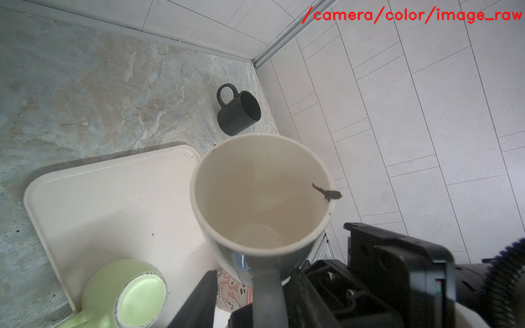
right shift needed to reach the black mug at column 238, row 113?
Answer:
No
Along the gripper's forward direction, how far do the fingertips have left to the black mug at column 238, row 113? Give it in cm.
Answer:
42.6 centimeters
